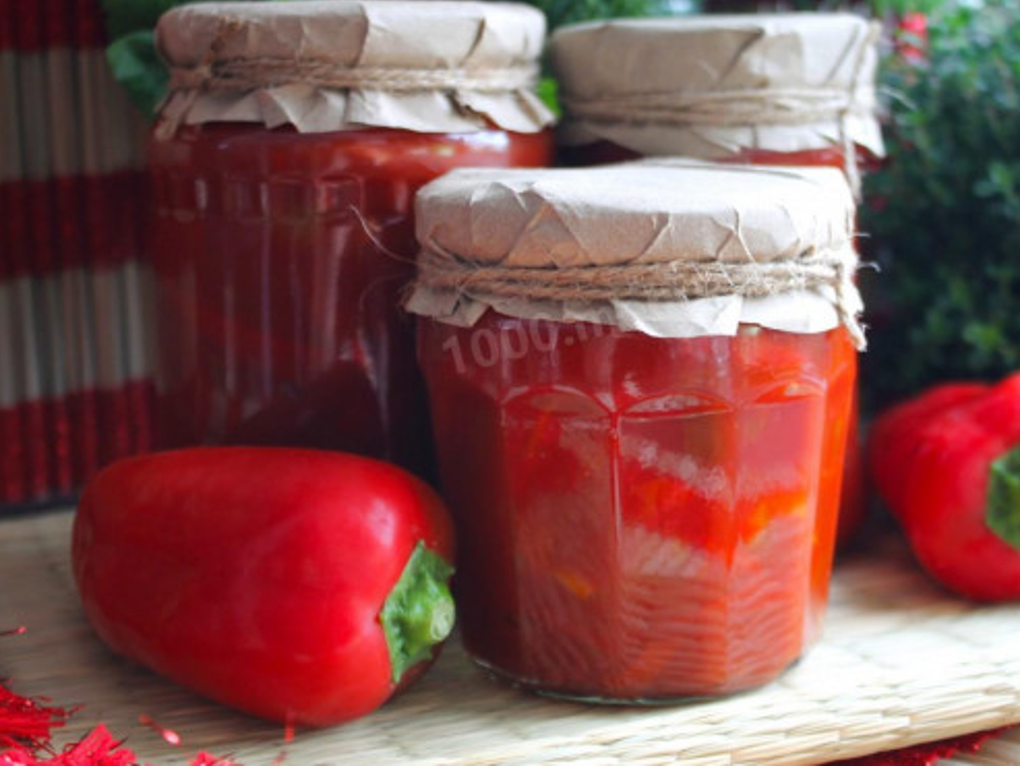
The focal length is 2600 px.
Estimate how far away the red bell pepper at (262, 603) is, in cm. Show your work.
Endpoints: (72, 572), (454, 572)
True size ≈ 7.4 cm
Size in pixels = 454 − 72 = 382 px
Distance from the camera = focal length × true size ÷ size in pixels = 2600 × 7.4 ÷ 382 = 50.4 cm
